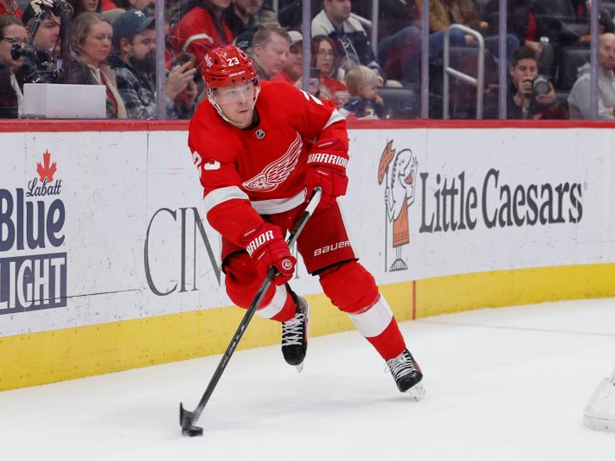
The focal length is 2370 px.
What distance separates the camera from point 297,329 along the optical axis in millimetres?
7949

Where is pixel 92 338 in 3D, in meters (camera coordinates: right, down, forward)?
(-0.77, 0.39, 8.45)

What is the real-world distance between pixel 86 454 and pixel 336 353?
10.6 ft

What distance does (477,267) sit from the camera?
11.8 m

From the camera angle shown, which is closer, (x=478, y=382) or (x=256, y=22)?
(x=478, y=382)

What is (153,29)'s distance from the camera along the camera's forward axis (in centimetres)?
922

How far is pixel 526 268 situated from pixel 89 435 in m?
5.76

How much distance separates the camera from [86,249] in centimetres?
837

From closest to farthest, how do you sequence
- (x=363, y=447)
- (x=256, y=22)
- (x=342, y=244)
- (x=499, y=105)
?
1. (x=363, y=447)
2. (x=342, y=244)
3. (x=256, y=22)
4. (x=499, y=105)

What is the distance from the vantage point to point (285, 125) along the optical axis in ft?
24.2

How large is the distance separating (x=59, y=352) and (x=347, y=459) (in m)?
2.33

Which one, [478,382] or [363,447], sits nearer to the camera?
[363,447]

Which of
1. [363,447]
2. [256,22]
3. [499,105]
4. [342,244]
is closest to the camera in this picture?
[363,447]

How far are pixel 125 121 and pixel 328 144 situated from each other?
4.87 ft

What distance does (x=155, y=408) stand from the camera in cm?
745

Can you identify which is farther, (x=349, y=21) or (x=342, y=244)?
(x=349, y=21)

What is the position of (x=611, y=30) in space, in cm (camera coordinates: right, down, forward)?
(167, -110, 1300)

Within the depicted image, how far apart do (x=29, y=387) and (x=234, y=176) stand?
1400mm

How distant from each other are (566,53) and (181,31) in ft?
12.7

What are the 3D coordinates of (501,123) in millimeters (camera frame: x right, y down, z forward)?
(979, -542, 11950)

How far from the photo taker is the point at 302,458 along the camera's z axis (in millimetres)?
6129

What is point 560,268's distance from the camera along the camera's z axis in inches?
489

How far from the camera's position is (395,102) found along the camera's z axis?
37.5 ft
